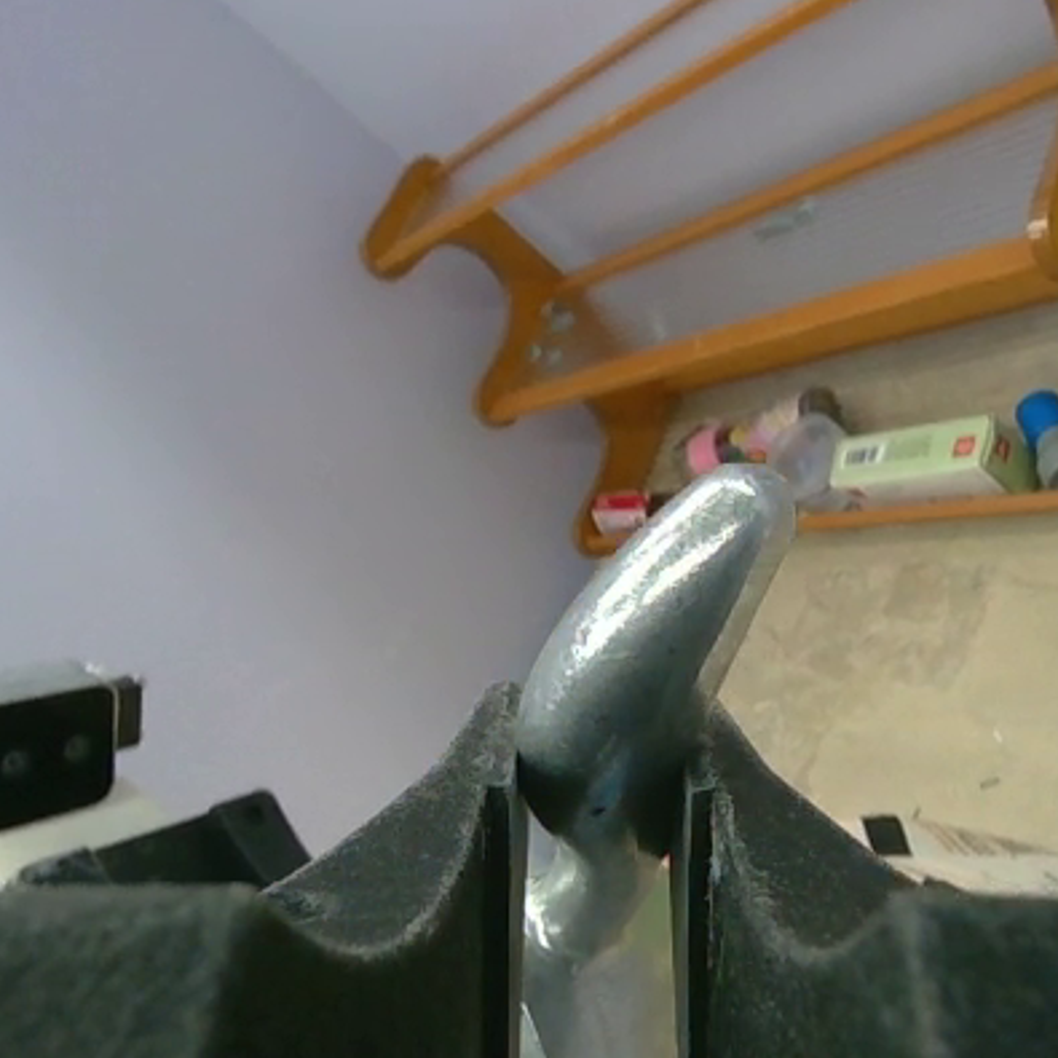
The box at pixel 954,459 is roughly 0.042 metres across.
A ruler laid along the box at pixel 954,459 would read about 0.116 metres.
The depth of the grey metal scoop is 0.102 metres.
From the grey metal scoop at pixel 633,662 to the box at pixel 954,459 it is 0.535 metres.
